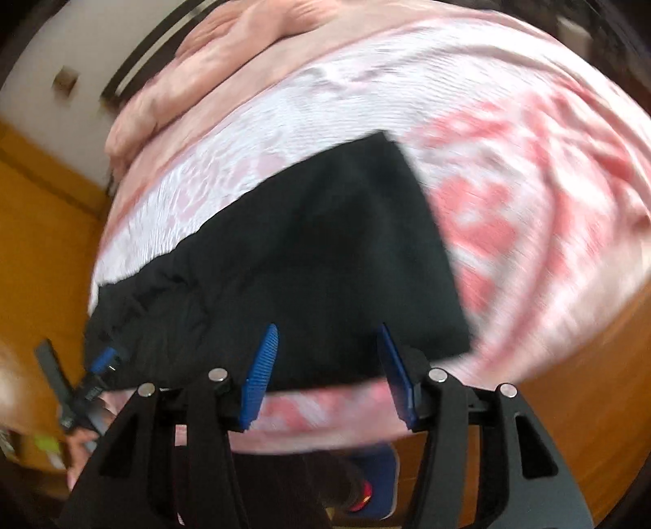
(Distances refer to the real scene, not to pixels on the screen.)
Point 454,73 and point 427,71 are 45 mm apart.
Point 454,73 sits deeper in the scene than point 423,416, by 185 mm.
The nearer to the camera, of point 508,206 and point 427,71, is point 508,206.
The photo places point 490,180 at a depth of 167 mm.
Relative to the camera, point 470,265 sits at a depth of 154 mm.
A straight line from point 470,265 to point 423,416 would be 124 mm long.
